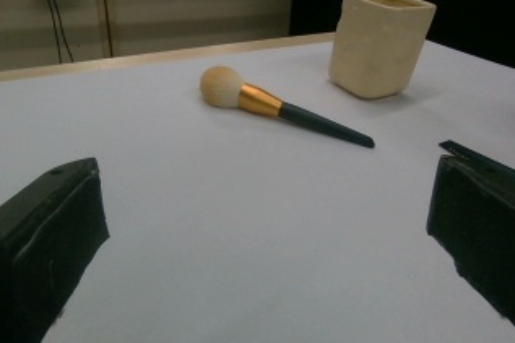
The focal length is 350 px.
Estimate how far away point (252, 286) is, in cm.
20.5
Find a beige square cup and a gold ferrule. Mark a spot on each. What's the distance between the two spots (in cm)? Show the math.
Beige square cup: pixel (384, 21), depth ≈ 37.3 cm
Gold ferrule: pixel (257, 103), depth ≈ 36.8 cm
Gap in the image plane ≈ 16.1 cm
Depth gap = 37.3 - 36.8 = 0.5 cm
Total distance = √(gap in the image plane² + depth gap²) = √(16.1² + 0.5²) = 16.1 cm
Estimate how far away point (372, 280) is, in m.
0.214
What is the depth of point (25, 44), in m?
1.324
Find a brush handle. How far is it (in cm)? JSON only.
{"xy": [291, 112], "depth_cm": 35.8}
